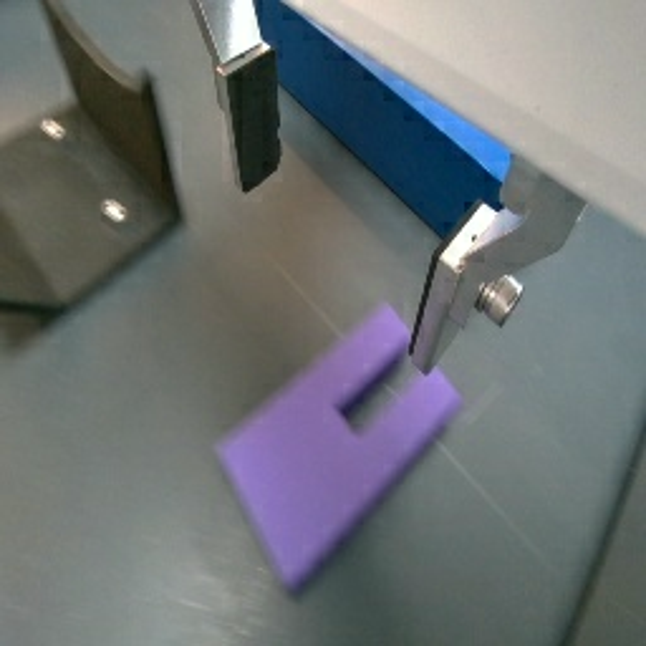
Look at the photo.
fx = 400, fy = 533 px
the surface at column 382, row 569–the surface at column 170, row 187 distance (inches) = 7.3
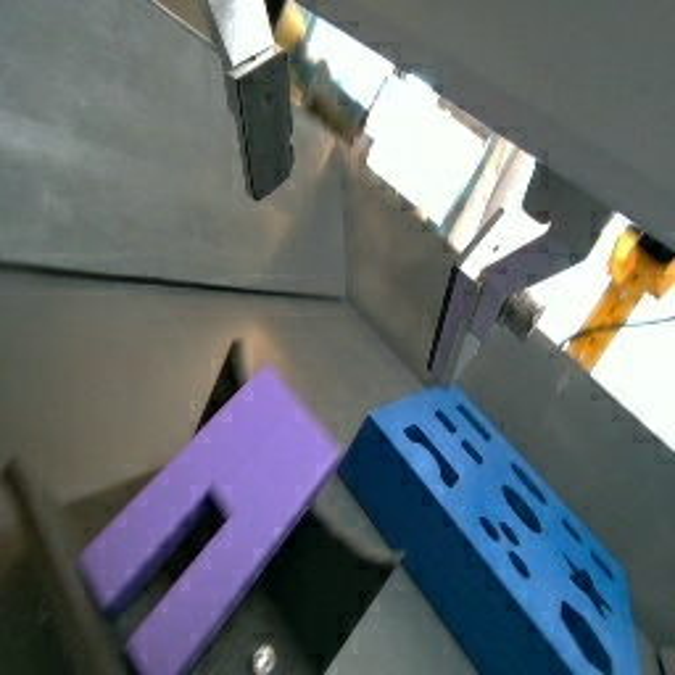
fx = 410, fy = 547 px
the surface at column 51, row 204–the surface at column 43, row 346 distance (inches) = 3.7
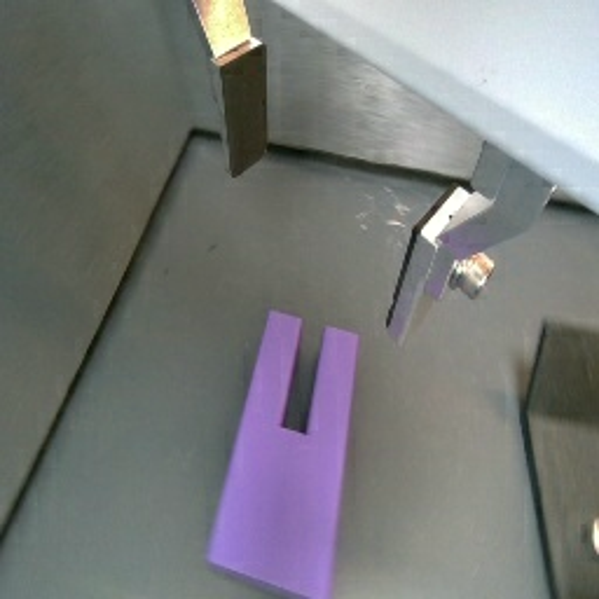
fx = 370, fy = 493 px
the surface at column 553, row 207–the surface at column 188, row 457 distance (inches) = 12.2
